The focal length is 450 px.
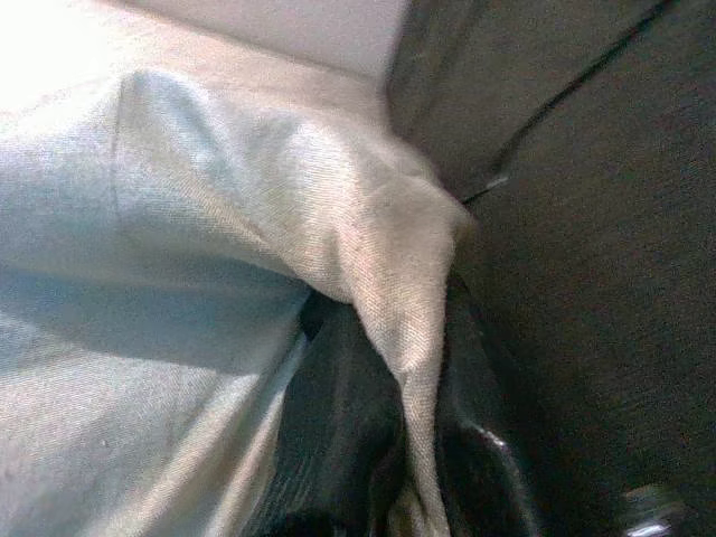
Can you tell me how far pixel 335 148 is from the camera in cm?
6.9

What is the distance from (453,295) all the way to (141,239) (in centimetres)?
5.1

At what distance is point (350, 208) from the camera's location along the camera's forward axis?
0.229 ft

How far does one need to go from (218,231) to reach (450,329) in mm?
41

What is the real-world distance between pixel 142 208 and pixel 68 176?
0.039 ft

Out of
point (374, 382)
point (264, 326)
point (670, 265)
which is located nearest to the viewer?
point (374, 382)

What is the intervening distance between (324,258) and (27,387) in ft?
0.180

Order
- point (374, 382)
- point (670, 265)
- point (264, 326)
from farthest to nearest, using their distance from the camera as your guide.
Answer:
1. point (670, 265)
2. point (264, 326)
3. point (374, 382)

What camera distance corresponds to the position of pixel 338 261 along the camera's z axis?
69mm

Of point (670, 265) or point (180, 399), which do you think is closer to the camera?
point (180, 399)

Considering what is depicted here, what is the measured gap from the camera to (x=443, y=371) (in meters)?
0.061

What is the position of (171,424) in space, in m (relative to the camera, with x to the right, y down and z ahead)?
(-0.031, 0.027, 0.076)

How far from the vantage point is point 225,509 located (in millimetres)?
70

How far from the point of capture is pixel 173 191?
0.076 metres

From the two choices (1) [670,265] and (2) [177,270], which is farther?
(1) [670,265]

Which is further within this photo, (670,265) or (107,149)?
(670,265)

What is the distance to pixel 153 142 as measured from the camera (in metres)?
0.072

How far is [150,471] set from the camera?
7.2cm

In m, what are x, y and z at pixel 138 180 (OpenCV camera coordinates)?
(-0.036, -0.013, 0.075)

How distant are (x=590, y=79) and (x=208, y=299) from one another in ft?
0.781

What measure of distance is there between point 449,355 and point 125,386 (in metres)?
0.055

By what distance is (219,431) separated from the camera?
2.95 inches

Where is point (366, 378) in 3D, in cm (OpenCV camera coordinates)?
(0.1, 1.6, 6.2)
